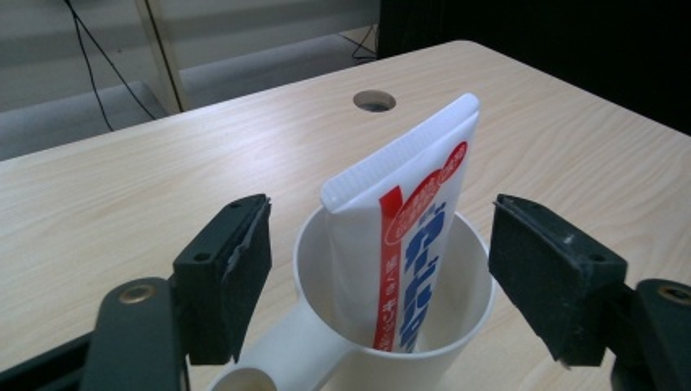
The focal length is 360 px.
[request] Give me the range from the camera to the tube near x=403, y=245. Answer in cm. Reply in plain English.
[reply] It's 9.5 centimeters away.
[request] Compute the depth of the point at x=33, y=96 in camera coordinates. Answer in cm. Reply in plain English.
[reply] Estimated at 106.6 centimeters.
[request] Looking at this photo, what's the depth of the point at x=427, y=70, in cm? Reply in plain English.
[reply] Roughly 46.5 centimeters from the viewpoint.
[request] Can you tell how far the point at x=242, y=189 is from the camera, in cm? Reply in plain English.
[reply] Its depth is about 29.0 centimeters.
